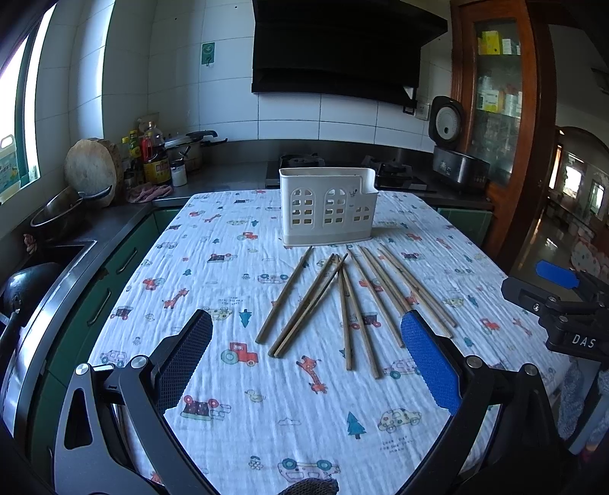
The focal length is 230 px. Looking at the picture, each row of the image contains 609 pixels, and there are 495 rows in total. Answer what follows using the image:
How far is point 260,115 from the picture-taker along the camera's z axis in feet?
3.582

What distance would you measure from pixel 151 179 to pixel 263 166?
53.7 centimetres

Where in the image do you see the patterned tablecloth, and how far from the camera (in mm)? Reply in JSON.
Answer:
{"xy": [236, 400], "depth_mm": 204}

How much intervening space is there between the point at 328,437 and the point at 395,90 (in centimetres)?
142.9

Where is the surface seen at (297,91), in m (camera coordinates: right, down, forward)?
(-0.051, -0.776, 0.993)

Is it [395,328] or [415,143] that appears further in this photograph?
[415,143]

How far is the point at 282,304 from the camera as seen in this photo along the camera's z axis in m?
0.335

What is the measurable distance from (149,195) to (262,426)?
845mm

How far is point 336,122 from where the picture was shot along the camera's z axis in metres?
1.155

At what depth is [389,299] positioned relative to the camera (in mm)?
347

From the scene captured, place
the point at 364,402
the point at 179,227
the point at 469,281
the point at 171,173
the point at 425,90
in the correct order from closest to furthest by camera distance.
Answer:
the point at 364,402
the point at 469,281
the point at 179,227
the point at 171,173
the point at 425,90

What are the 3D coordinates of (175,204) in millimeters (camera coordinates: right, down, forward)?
(-480, -151, 750)

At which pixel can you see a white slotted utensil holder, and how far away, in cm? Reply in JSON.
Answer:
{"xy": [328, 206], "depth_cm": 43.4}

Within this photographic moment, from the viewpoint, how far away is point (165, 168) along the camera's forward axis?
2.710ft

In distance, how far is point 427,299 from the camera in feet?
1.130

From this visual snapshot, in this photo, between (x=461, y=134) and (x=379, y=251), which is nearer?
(x=379, y=251)

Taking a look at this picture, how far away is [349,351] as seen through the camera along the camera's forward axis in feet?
0.855

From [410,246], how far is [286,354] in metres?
0.361

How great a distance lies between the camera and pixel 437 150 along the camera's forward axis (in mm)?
1038
